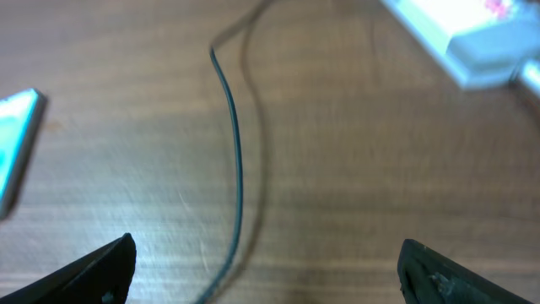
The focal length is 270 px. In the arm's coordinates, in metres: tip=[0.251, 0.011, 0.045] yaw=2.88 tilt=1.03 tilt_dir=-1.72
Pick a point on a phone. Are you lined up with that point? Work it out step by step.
Phone: at (23, 105)
Where the gripper would land if lowered vertically: (288, 279)
Error right in the picture ≈ -0.260 m
Error up in the picture ≈ 0.163 m
Picture right, in the arm's axes = (cos(yaw), sin(yaw)) = (cos(2.88), sin(2.88)) = (-0.966, 0.259)
Picture up, in the arm's axes = (-sin(yaw), cos(yaw)) = (-0.259, -0.966)
Move = error right × picture right + error up × picture up = -0.260 × (-0.966, 0.259) + 0.163 × (-0.259, -0.966) = (0.209, -0.225) m
Goal = tip + move = (0.251, 0.011) + (0.209, -0.225) = (0.460, -0.214) m
Distance to move = √(0.209² + (-0.225)²) = 0.307 m
Lined up (within 0.02 m)? 0.307 ≥ 0.02, so no
